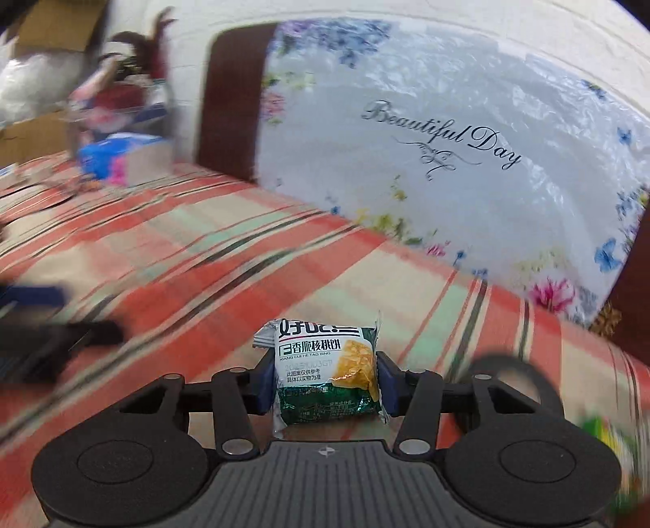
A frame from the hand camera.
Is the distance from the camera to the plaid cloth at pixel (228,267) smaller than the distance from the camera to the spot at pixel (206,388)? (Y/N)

N

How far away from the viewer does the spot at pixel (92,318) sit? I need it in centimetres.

About 16.0 cm

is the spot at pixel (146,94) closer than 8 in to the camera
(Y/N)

N

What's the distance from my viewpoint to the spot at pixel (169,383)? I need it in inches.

About 3.1 in

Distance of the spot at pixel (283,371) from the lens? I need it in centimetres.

About 11.2 cm

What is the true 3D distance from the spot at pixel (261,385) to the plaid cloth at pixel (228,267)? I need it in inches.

About 6.7 in

